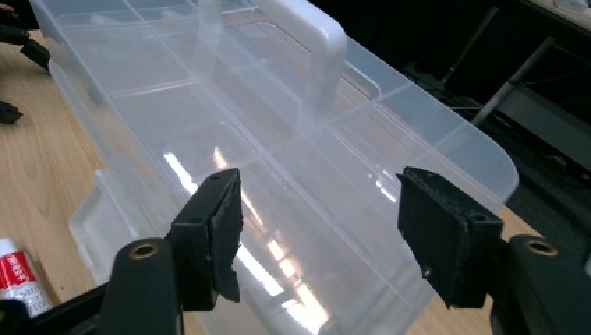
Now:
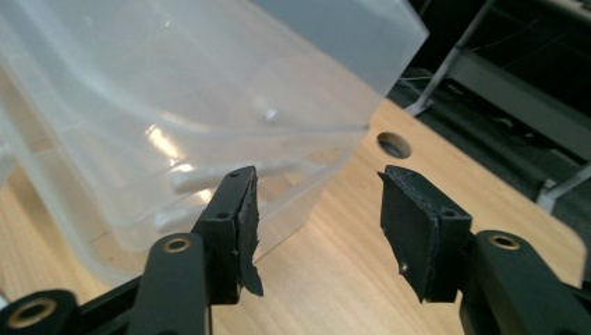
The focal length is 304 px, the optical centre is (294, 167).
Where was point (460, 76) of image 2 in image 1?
[510, 110]
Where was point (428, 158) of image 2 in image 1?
hidden
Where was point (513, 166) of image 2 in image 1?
[565, 210]
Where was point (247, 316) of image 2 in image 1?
out of view
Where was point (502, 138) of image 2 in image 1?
[553, 178]
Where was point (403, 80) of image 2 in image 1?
[449, 108]
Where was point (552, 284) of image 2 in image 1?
on the gripper
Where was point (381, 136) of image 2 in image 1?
hidden
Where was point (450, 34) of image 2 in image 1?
[502, 65]
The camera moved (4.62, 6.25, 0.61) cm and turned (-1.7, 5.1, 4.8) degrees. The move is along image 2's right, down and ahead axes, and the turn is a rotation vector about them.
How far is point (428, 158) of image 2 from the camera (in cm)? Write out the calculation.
In image 1: hidden, so can't triangulate
Estimated depth ≈ 40.2 cm
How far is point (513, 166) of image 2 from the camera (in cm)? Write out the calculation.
In image 1: (565, 210)
Lens distortion: small
With the camera's turn undone = (565, 210) rotated by (1.7, -5.1, -4.8) degrees = (521, 178)
Disparity in y = 178 - 166 = 12 px
Pixels from centre = 178 - 167 = 11 px
Depth = (focal length · move down - pixels from centre · move ahead) / disparity = (304 · 6.25 - 11 · 0.61) / 12 = (1900 - 6.71) / 12 = 1893.29 / 12 = 157.8 cm
